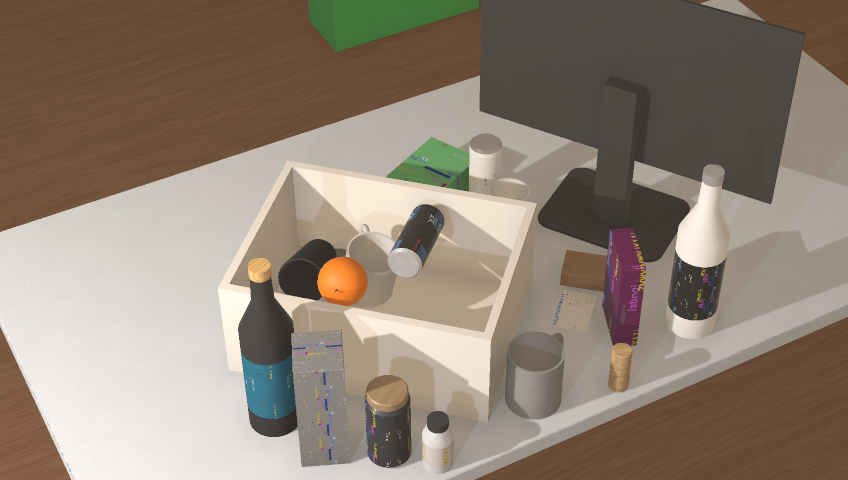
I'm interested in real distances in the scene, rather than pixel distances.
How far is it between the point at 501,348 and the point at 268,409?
34.7 cm

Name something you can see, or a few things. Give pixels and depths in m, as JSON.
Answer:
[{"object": "bottle", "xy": [267, 356], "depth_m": 2.017}]

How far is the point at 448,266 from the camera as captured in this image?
2.368 metres

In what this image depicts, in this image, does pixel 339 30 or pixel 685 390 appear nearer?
pixel 685 390

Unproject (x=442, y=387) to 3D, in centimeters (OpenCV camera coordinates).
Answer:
(2.6, 21.1, 212.3)

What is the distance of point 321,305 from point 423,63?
2301mm

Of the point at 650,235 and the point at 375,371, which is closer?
the point at 375,371

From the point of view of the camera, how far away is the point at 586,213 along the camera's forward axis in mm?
2475

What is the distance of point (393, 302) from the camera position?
7.640ft

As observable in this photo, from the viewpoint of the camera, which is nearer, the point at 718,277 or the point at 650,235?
the point at 718,277

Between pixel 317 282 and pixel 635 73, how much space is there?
584 millimetres

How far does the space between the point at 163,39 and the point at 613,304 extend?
8.240ft

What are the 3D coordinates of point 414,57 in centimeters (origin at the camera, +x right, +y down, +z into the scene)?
(-2.8, -53.2, 432.5)

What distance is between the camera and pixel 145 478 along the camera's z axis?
2073mm

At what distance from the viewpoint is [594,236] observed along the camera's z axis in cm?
243.2

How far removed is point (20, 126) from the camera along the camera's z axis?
160.99 inches

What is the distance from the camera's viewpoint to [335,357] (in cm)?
197.8

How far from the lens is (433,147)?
252.6cm
